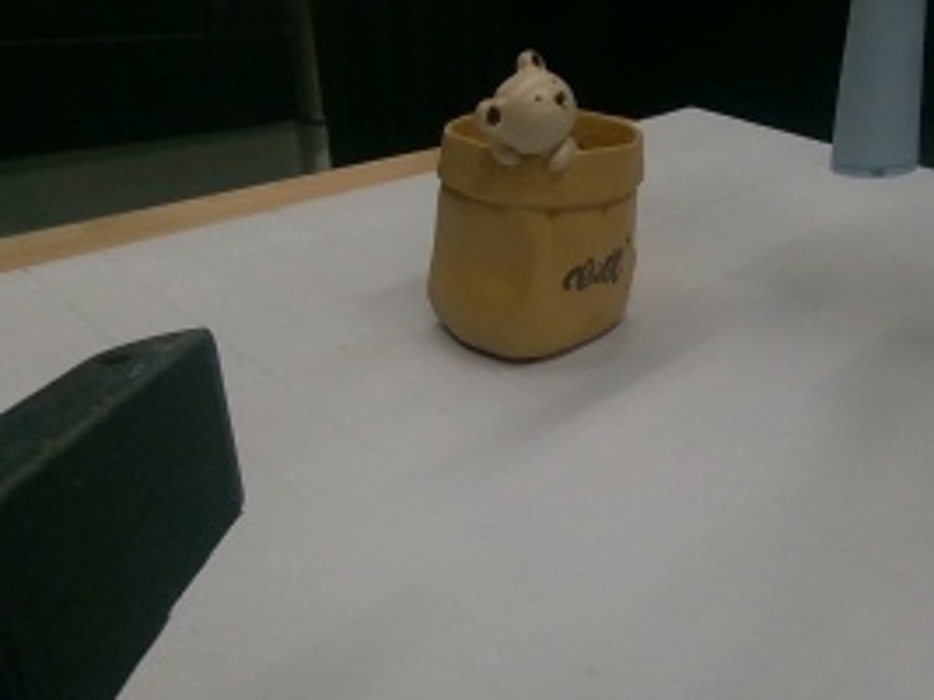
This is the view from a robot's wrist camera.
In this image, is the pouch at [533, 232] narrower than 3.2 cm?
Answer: no
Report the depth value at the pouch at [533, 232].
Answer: 0.263 m
